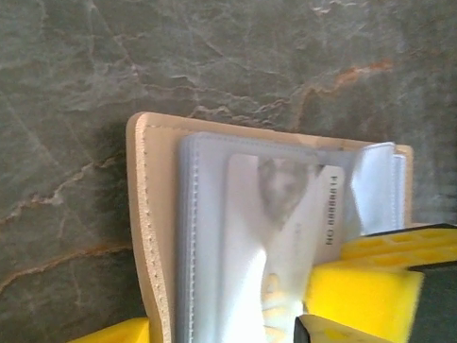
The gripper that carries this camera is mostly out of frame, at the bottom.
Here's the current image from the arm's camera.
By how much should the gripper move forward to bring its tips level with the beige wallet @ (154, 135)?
roughly 22 millimeters

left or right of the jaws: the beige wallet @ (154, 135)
left

